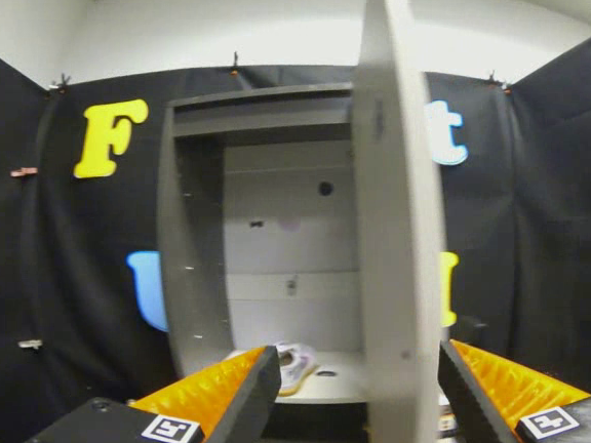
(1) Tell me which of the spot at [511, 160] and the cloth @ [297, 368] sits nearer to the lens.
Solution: cloth @ [297, 368]
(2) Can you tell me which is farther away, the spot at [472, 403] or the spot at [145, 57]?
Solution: spot at [145, 57]
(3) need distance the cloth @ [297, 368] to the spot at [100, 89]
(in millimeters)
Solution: 1164
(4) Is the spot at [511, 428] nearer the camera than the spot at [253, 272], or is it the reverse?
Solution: spot at [511, 428]
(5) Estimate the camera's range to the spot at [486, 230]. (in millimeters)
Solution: 919
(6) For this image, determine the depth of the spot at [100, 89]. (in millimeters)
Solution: 966
